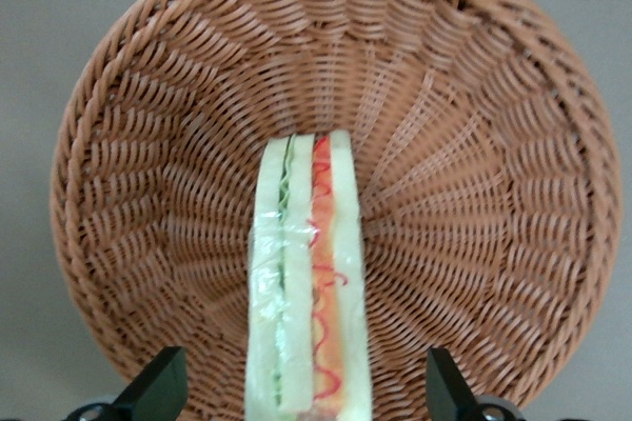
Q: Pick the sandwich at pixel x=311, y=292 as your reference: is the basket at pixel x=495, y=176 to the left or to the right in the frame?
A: right
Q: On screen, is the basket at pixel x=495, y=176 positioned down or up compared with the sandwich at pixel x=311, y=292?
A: up
